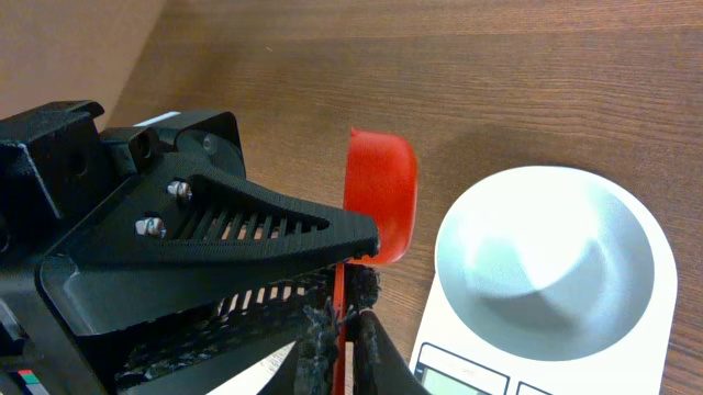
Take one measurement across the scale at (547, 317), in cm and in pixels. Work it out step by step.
Actual span ≈ 15.2 cm
Edges: (433, 280), (677, 280)
Apparent span = 677 - 433 = 244 px
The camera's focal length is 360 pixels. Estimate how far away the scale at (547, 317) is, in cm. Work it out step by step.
Distance = focal length × actual span / apparent span = 360 × 15.2 / 244 = 22.4 cm
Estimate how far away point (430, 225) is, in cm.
34.3
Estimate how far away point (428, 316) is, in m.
0.294
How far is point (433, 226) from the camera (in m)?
0.341
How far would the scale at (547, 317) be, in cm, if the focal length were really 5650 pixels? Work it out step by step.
Distance = focal length × actual span / apparent span = 5650 × 15.2 / 244 = 352.0 cm
